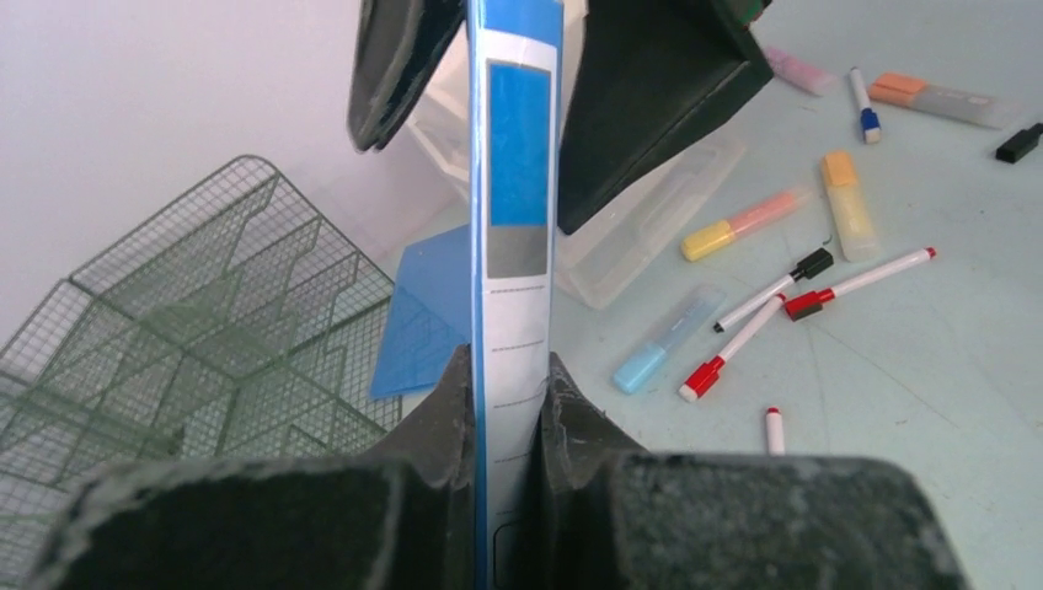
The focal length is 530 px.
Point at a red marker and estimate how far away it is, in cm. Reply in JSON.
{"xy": [806, 304], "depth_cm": 39.1}
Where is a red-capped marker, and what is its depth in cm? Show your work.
Pixel: (700, 380)
Endpoints: (684, 397), (784, 298)
Apparent size = √((784 - 684)² + (397 - 298)²) = 141 px
True size ≈ 11.1 cm
Depth = focal length × true size / apparent size = 530 × 11.1 / 141 = 41.7 cm
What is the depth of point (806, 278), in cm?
41.5
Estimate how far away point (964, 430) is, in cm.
30.6
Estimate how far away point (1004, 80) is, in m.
0.43
